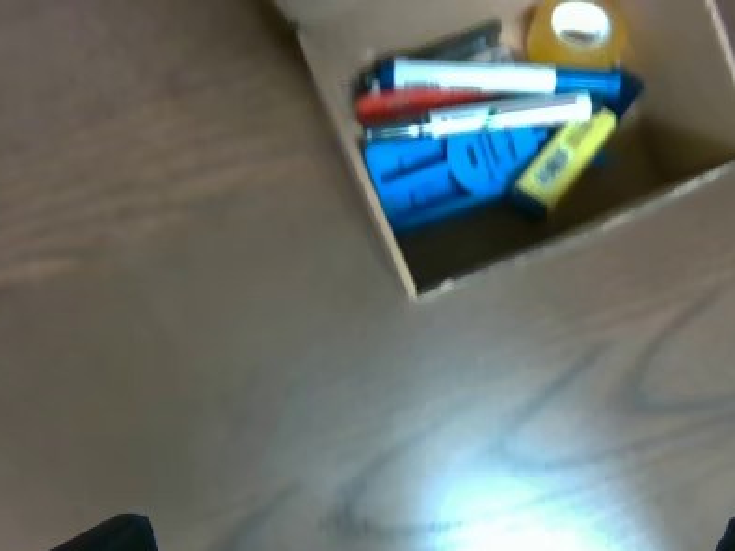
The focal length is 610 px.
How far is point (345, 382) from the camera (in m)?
0.387
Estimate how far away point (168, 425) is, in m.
0.380
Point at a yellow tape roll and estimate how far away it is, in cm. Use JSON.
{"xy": [577, 38], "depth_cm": 35.9}
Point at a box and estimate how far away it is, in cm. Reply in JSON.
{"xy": [689, 136], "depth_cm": 34.8}
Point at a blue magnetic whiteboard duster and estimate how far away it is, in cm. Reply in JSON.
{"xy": [445, 175], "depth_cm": 36.0}
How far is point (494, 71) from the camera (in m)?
0.341
